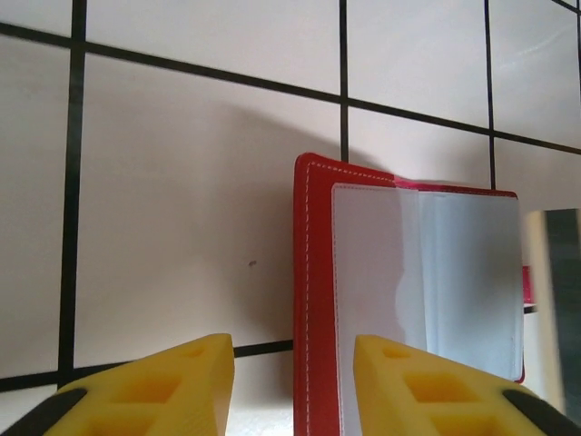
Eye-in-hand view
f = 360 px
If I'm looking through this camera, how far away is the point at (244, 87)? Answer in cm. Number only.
13.4

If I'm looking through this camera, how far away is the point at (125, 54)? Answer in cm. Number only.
11.6

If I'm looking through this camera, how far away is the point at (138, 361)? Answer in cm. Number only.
7.4

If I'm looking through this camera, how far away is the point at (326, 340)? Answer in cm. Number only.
11.7

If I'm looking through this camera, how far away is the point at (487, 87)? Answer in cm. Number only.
19.9

